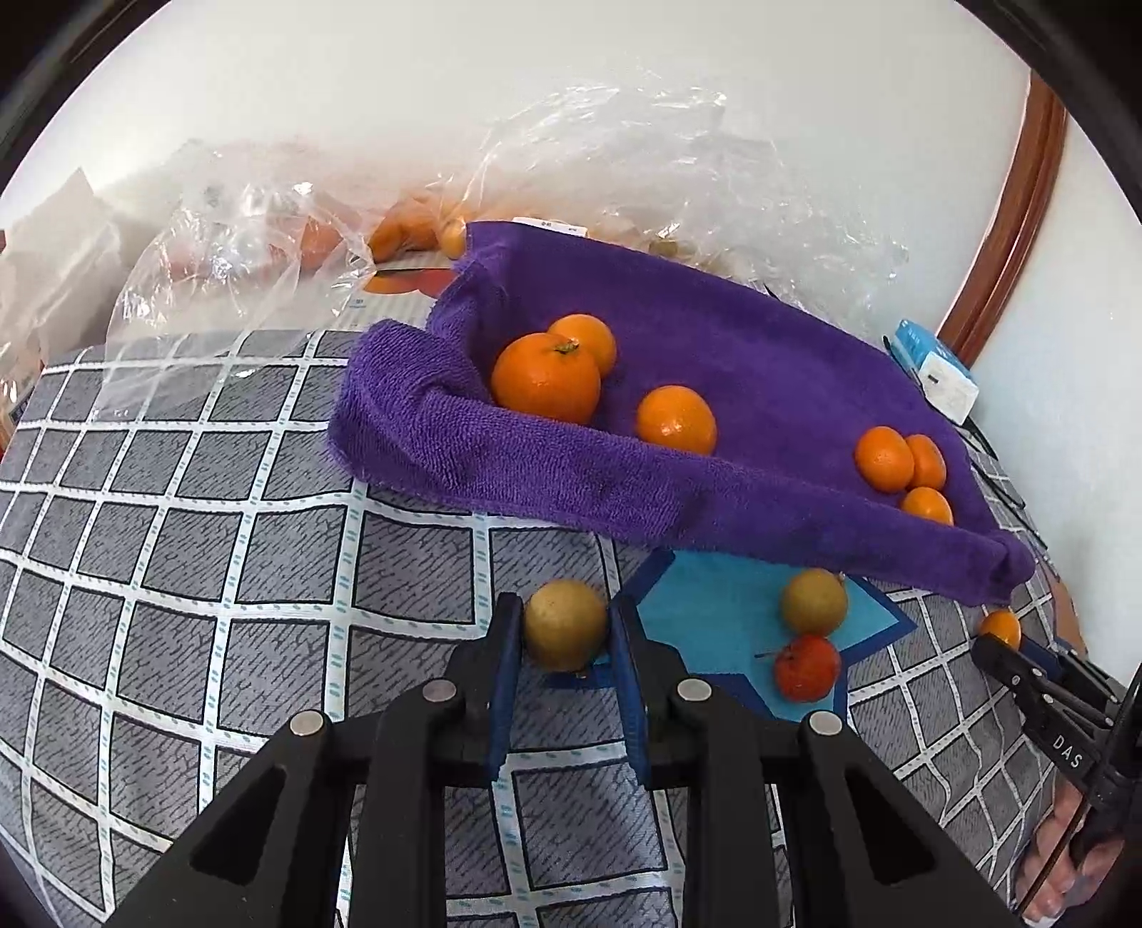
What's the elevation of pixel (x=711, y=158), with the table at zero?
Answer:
5.0 inches.
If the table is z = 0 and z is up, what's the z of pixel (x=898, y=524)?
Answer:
1.3 inches.
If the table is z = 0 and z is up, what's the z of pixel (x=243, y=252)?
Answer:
1.6 inches.
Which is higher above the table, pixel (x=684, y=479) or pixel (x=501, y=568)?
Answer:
Pixel (x=684, y=479).
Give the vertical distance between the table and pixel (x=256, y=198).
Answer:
2.6 inches.
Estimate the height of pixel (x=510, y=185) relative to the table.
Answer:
2.3 inches.
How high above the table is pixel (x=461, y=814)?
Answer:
0.0 inches.
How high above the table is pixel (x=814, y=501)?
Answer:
1.3 inches.
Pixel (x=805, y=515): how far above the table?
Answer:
1.1 inches.
